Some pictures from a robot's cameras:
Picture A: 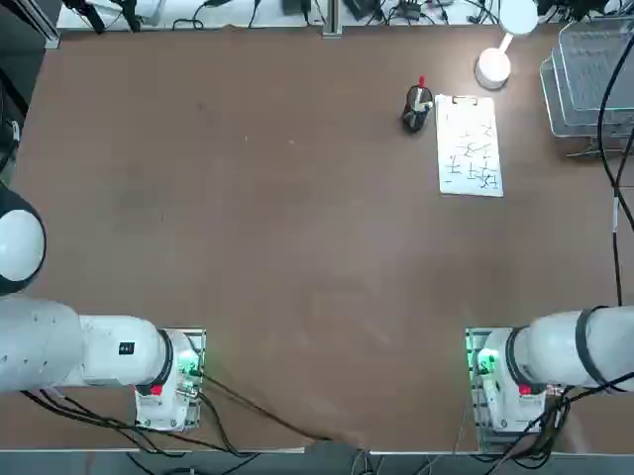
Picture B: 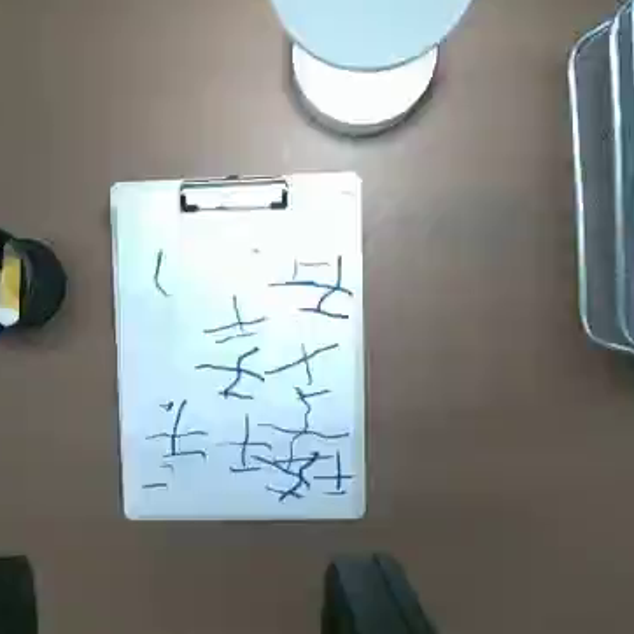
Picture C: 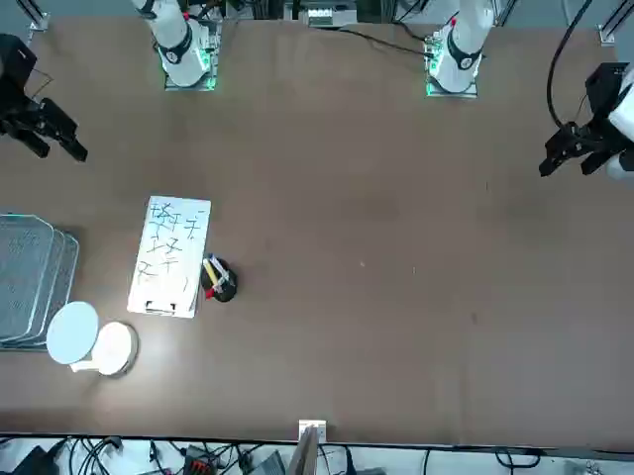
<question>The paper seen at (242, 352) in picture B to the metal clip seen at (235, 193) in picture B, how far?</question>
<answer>~14.1 centimetres</answer>
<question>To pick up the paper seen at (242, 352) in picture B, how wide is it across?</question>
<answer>~22.0 centimetres</answer>
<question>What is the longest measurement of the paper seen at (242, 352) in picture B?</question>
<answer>~30.9 centimetres</answer>
